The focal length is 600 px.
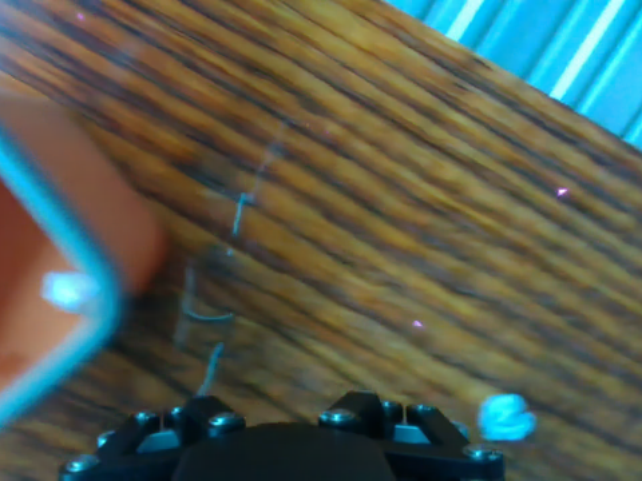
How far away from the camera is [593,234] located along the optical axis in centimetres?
38.0

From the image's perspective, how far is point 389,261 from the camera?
0.378 m

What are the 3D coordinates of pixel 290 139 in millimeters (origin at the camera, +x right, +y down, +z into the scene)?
(-18, -61, 364)

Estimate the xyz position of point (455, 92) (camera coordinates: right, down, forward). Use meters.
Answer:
(0.080, -0.088, 0.364)

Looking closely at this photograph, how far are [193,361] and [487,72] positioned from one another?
253mm

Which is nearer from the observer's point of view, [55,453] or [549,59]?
[549,59]

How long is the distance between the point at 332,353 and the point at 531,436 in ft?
0.459

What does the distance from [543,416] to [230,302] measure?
0.213 m

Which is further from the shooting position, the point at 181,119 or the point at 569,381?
the point at 569,381

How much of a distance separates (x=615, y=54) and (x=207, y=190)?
255 millimetres

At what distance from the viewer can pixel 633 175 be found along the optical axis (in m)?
0.376

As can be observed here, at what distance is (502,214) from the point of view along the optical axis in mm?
376

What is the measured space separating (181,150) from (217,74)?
5.0cm

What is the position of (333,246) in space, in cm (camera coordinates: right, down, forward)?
(0.8, 0.4, 37.5)

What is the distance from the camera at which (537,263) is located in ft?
1.253

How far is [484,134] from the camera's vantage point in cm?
36.9

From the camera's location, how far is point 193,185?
366mm

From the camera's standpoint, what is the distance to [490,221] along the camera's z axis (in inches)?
14.83

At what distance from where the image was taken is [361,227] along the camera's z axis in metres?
0.374

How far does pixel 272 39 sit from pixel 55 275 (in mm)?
196
